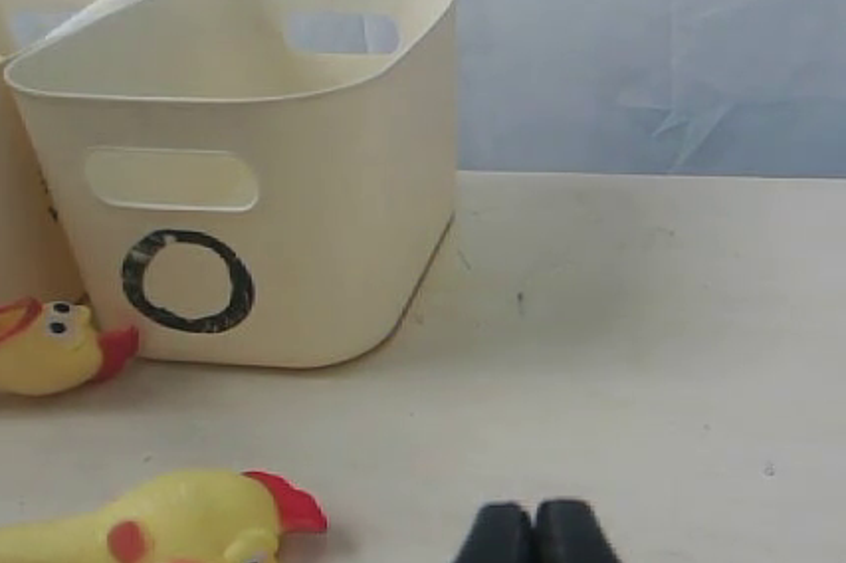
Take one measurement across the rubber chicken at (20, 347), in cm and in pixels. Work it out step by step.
Physical size ≈ 4.4 cm
Edges: (20, 300), (20, 393)
Size in the image = 393 − 300 = 93 px
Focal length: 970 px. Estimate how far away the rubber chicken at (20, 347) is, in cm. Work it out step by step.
Distance from the camera = focal length × physical size / size in the image = 970 × 4.4 / 93 = 45.9 cm
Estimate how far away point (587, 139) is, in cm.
81.4
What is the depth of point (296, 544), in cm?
38.7
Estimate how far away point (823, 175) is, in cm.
79.0
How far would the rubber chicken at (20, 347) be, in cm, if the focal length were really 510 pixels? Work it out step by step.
Distance from the camera = focal length × physical size / size in the image = 510 × 4.4 / 93 = 24.1 cm
